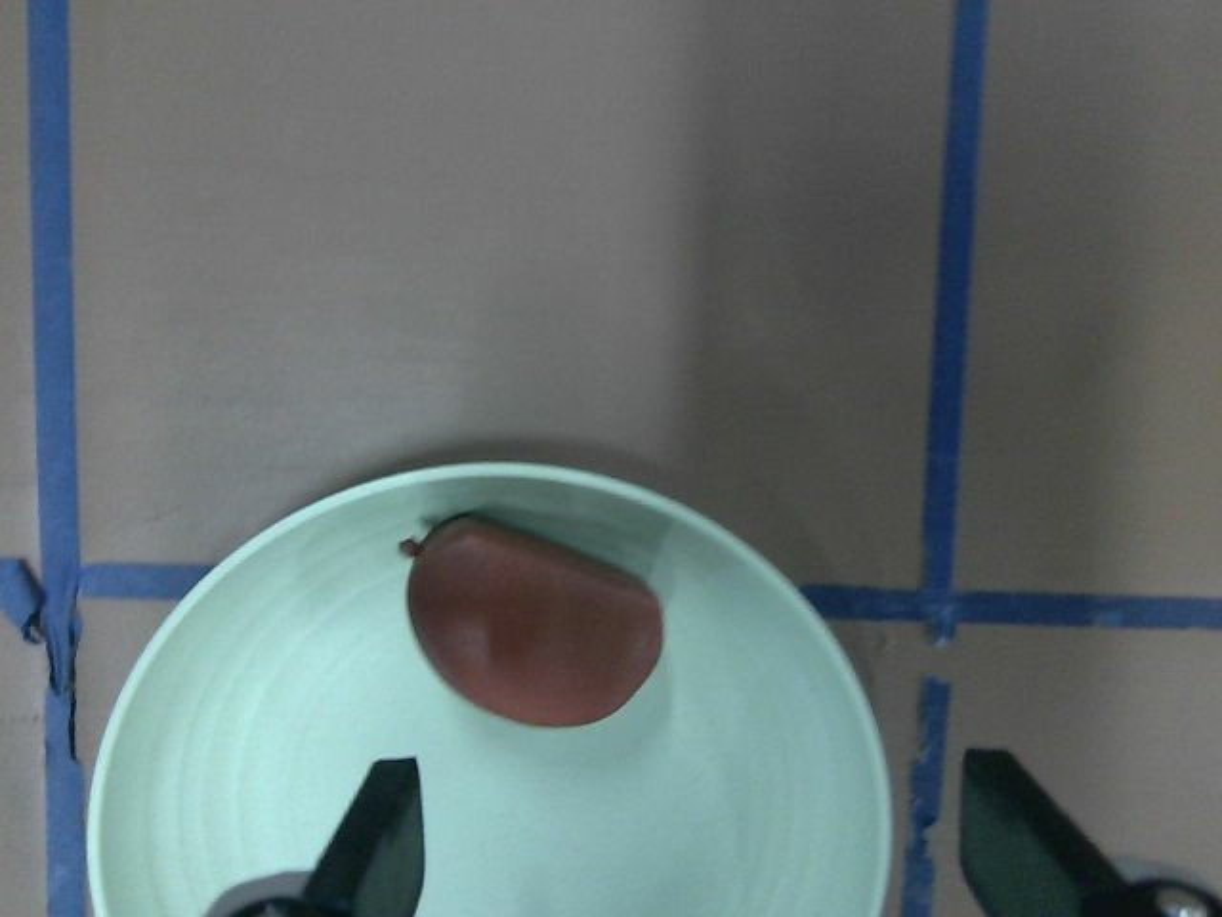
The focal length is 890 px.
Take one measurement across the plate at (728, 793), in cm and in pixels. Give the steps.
Physical span ≈ 17.7 cm
Edge pixels: (123, 690), (860, 690)
Span in the image = 860 − 123 = 737 px
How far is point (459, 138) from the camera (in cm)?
23.0
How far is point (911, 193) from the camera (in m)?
0.242
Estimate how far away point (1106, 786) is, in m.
0.262
